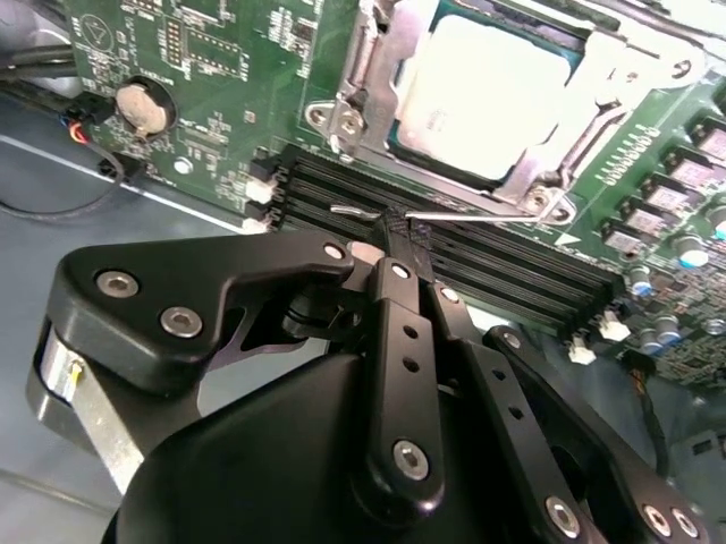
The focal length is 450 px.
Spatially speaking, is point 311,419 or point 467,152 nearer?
point 311,419

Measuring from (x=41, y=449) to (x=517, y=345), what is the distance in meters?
0.139

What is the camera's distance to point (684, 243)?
154 mm

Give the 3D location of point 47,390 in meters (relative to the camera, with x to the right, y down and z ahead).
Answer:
(-0.053, 0.020, 0.075)

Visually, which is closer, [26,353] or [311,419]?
[311,419]

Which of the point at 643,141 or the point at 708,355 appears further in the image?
the point at 708,355

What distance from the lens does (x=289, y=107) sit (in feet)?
0.526

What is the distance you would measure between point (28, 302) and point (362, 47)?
143 millimetres

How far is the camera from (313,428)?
0.225ft

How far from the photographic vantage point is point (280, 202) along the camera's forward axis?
0.177m

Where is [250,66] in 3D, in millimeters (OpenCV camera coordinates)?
(-38, -70, 153)

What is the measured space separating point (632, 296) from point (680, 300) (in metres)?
0.020

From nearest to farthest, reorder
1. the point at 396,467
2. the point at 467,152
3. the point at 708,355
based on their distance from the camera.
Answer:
1. the point at 396,467
2. the point at 467,152
3. the point at 708,355

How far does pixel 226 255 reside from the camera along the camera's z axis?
9.1cm

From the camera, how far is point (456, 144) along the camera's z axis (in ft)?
0.475

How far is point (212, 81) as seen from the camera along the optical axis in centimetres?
16.1

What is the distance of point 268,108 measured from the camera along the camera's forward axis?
0.535ft

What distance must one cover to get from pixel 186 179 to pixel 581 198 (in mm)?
160

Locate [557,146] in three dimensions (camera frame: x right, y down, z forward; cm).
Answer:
(6.1, -3.8, 14.0)

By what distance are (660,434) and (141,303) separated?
199 millimetres

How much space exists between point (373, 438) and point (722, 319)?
18.2 cm

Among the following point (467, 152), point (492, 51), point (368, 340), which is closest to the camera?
point (368, 340)

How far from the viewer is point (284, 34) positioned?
0.143m
